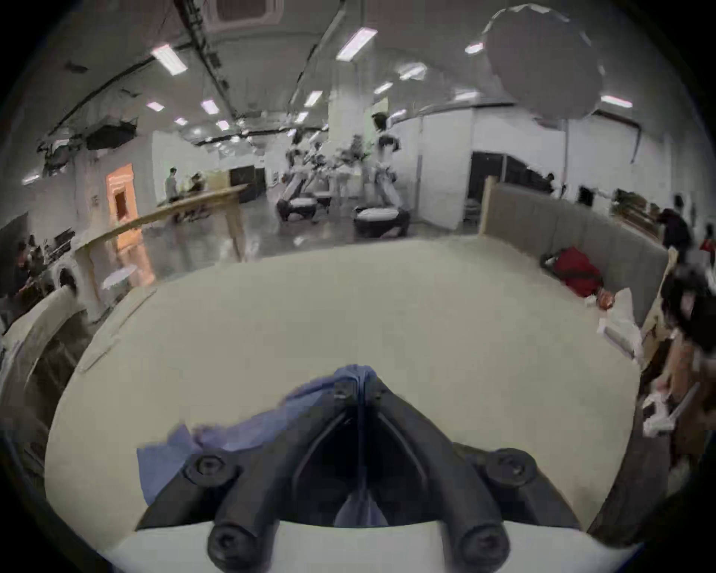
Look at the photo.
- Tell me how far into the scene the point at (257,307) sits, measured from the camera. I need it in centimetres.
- The camera sees the point at (257,307) at a depth of 52.1 centimeters.
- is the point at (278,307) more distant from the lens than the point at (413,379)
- yes
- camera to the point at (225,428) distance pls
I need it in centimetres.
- The range from the camera to the point at (225,428) is 23.3 centimeters.
